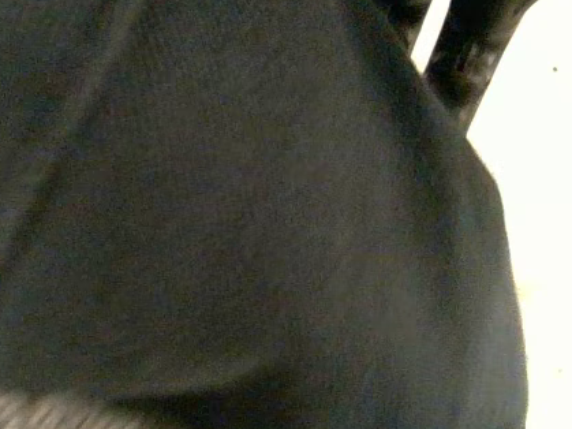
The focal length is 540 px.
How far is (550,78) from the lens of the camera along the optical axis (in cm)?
55.9

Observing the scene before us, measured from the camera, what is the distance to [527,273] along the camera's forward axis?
50.0 cm

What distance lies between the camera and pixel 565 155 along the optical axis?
0.531 meters

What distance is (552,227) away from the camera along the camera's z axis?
512 millimetres

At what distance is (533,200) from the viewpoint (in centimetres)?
52.2

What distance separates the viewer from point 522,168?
1.750 feet

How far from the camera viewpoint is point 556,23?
1.897 ft

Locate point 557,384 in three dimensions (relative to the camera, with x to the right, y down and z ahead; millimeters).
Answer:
(227, 143, 468)

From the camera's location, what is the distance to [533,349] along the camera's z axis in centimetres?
48.0

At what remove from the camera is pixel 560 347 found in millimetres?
477
